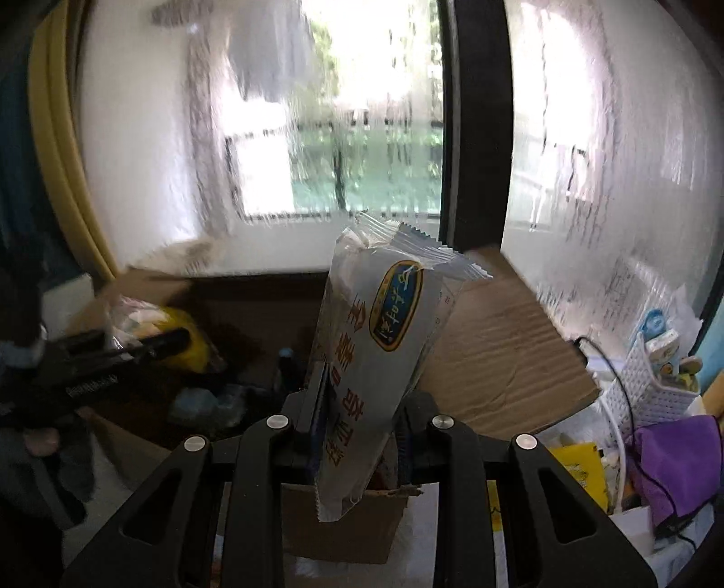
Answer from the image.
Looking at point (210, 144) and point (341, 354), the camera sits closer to point (341, 354).
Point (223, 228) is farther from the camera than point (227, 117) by 9.9 cm.
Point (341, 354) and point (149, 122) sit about 50.3 cm from each other.
